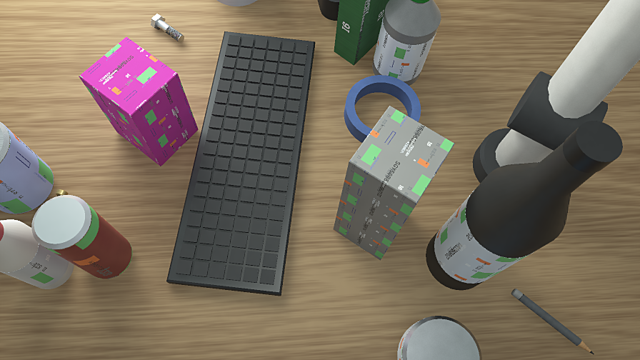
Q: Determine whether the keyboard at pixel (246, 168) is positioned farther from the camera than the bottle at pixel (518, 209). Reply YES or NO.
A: YES
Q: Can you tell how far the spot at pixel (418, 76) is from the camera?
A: It's about 693 mm away.
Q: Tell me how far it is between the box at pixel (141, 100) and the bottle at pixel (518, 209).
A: 382 mm
